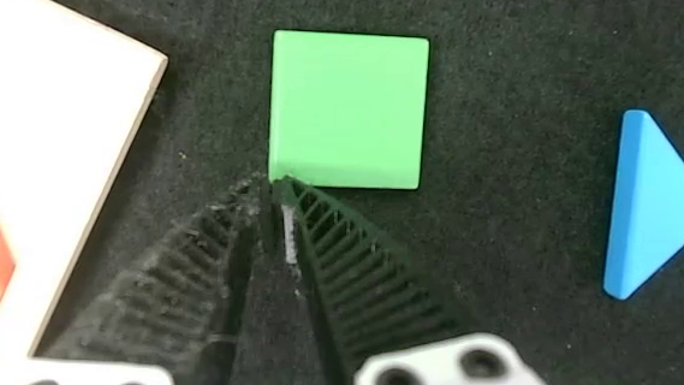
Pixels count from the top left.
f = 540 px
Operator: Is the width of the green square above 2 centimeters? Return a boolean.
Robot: true
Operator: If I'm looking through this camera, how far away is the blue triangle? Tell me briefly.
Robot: Along the camera's viewing axis, the blue triangle is 13.6 centimeters out.
